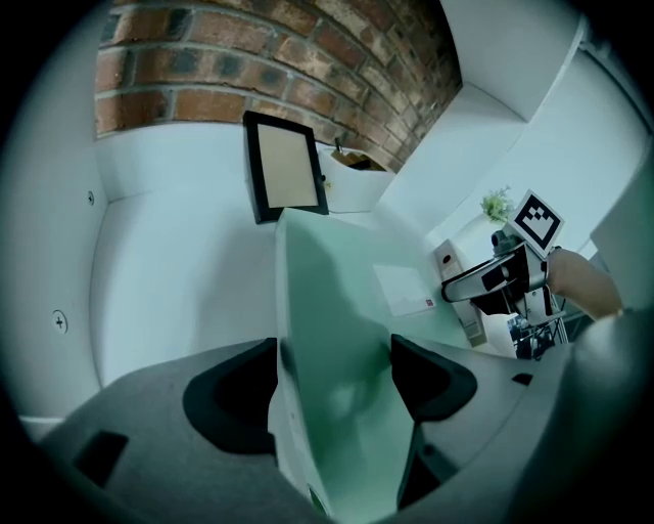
### depth of the spot at pixel (208, 202)
Roughly is fine.
15 centimeters.

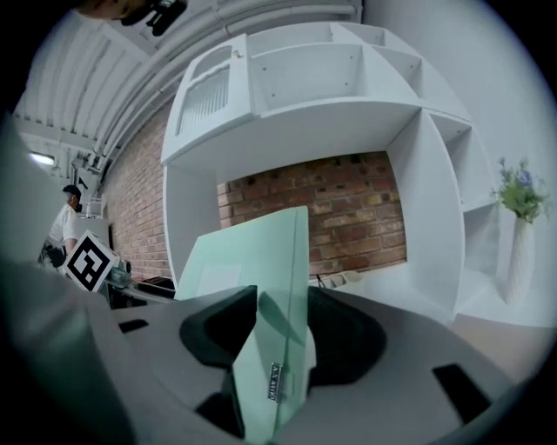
### depth of the spot at pixel (201, 164)
Roughly is fine.
35 centimeters.

